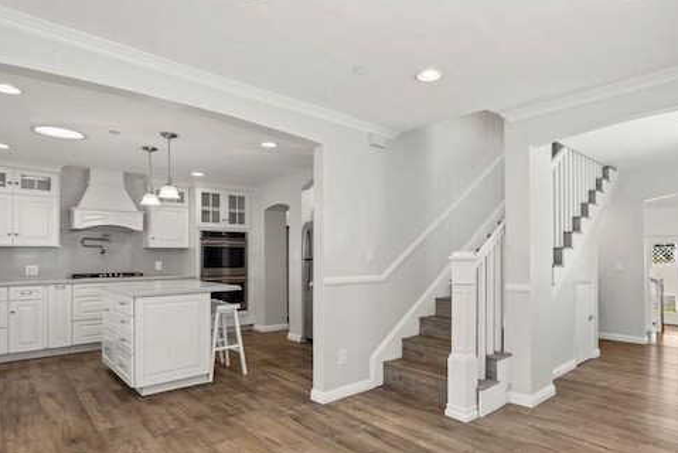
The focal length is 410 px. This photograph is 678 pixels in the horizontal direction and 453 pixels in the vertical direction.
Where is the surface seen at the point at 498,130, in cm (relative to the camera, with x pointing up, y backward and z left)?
(136, -580, -230)

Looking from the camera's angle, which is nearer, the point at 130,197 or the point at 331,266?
the point at 331,266

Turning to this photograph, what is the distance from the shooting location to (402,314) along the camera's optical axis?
417cm

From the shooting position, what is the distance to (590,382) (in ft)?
12.5

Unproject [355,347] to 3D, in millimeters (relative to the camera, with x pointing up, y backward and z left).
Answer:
(-1122, -3757, -168)

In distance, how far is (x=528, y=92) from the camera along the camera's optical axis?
3.04 m

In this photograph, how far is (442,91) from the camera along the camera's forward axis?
10.2 feet

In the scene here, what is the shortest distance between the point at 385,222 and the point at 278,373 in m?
2.03

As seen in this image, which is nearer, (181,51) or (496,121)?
(181,51)

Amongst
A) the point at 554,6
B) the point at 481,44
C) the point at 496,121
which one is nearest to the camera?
the point at 554,6

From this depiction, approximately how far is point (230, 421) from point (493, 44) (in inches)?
126

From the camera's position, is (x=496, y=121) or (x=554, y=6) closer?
(x=554, y=6)

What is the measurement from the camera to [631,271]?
5.66 meters

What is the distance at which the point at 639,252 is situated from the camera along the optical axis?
18.4 ft

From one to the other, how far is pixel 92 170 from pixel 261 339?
133 inches

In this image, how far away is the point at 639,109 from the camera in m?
2.73

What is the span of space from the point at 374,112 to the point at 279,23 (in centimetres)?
148

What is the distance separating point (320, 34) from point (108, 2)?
102cm

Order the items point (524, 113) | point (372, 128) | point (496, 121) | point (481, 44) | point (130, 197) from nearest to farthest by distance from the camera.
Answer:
point (481, 44) < point (524, 113) < point (372, 128) < point (496, 121) < point (130, 197)

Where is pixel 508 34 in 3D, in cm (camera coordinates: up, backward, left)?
(106, -227, -95)

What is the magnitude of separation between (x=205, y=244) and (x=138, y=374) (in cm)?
329

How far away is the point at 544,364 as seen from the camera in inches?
133

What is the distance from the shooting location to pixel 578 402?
3285mm
